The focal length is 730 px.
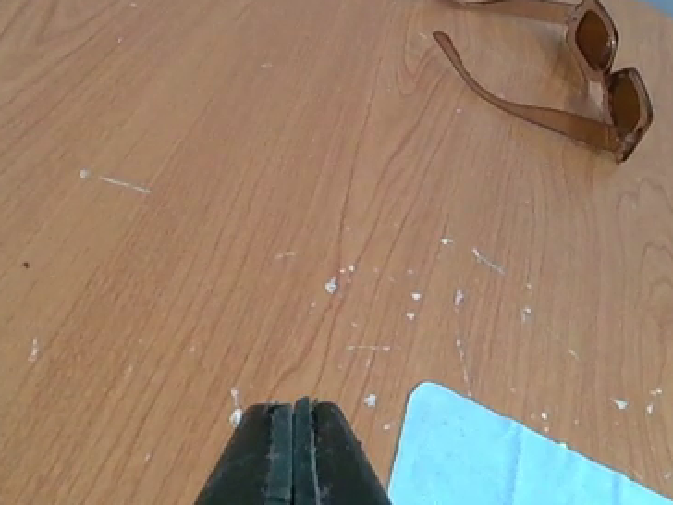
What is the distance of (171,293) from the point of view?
30.2 cm

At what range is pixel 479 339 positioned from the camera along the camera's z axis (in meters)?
0.353

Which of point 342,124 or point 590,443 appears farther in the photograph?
point 342,124

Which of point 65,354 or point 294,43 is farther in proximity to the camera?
point 294,43

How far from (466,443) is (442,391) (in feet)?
0.077

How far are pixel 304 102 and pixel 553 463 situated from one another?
0.223 meters

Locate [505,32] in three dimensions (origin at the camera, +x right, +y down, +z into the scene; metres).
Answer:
(0.129, -0.168, 0.548)

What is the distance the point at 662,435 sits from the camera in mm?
362

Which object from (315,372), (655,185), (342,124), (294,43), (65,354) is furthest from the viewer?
(655,185)

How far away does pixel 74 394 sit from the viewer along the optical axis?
0.856ft

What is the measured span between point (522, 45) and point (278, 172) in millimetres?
273

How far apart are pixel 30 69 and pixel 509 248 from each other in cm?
26.7

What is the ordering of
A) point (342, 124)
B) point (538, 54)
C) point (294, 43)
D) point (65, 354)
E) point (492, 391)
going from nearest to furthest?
point (65, 354) < point (492, 391) < point (342, 124) < point (294, 43) < point (538, 54)

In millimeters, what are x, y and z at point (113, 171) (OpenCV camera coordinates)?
(-103, -38, 327)

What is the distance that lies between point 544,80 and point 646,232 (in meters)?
0.134

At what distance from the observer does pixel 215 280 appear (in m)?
0.314

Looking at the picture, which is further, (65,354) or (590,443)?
(590,443)

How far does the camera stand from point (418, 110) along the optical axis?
0.446 m

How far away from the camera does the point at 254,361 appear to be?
29.8 centimetres

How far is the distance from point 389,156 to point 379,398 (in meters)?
0.150

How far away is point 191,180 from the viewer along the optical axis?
1.122 feet

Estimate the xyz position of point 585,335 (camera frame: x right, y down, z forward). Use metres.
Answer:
(0.126, 0.041, 0.383)

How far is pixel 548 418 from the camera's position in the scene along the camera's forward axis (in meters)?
0.340
